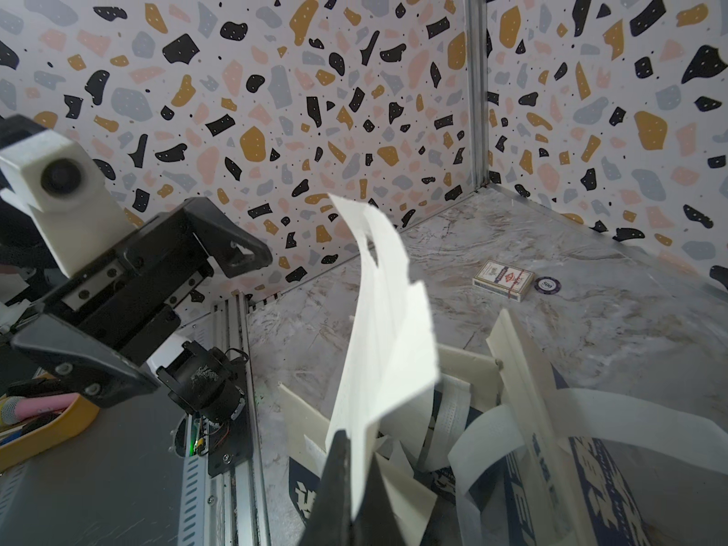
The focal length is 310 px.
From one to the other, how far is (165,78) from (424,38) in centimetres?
52.7

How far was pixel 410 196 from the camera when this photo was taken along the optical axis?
84.8cm

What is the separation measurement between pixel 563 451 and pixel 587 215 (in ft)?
2.096

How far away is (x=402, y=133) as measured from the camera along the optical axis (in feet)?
2.474

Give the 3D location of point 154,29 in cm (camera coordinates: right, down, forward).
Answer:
(-35.9, -38.7, 50.2)

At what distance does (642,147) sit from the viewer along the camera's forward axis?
510 millimetres

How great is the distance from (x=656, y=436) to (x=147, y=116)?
765 mm

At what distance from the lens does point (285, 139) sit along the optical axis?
2.174 feet

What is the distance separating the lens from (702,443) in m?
0.172

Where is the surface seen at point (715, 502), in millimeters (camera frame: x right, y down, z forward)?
(350, 214, 322)

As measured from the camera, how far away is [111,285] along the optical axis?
0.194 m

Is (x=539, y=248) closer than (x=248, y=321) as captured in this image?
Yes

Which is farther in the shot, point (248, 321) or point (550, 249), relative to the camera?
point (248, 321)

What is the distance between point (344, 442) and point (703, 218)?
2.165 feet

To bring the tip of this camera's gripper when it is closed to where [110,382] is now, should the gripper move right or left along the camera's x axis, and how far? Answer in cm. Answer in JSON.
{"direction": "left", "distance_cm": 14.6}

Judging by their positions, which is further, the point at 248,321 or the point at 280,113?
the point at 248,321

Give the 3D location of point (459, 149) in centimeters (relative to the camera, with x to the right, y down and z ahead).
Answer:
(25.4, -31.1, 83.2)

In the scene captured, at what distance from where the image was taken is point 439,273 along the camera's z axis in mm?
653

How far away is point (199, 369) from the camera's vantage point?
0.444 meters

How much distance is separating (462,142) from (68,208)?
0.838m

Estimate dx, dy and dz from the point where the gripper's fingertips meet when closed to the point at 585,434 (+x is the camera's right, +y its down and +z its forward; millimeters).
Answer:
(123, 32, 76)

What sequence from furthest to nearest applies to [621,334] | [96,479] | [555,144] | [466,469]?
1. [555,144]
2. [96,479]
3. [621,334]
4. [466,469]

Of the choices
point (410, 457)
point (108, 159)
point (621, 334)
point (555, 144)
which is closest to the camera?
point (410, 457)

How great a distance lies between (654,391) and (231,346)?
709mm

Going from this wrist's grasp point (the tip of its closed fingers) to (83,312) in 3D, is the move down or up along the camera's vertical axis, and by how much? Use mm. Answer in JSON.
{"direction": "up", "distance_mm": 27}

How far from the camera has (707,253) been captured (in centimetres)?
49.5

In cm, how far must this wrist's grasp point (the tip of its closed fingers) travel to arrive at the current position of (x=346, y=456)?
1.6
